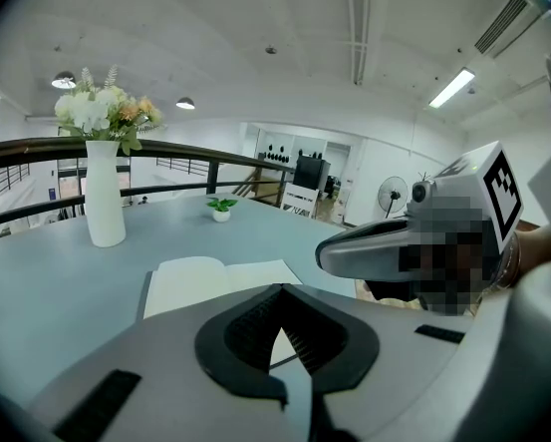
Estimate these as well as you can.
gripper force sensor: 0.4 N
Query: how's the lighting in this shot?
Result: bright and fairly even
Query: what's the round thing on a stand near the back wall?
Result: it looks like a standing fan.
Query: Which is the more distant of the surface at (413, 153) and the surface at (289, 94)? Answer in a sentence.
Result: Between the surface at (289, 94) and the surface at (413, 153), the one that lies farther from the camera is the surface at (289, 94).
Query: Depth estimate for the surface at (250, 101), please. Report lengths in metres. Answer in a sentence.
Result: From the lens, the surface at (250, 101) is about 3.50m away.
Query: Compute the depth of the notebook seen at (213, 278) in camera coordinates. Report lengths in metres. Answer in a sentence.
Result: The notebook seen at (213, 278) sits 0.28m from the camera.
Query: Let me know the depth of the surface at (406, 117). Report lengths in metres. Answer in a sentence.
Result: The camera depth at the surface at (406, 117) is 2.28m.
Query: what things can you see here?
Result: there's a vase of flowers, a small potted plant, an open book, a table, a railing, a standing fan and some gripper parts.
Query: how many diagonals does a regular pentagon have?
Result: a pentagon has five diagonals.
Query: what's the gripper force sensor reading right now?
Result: it's reading 0.4 N.
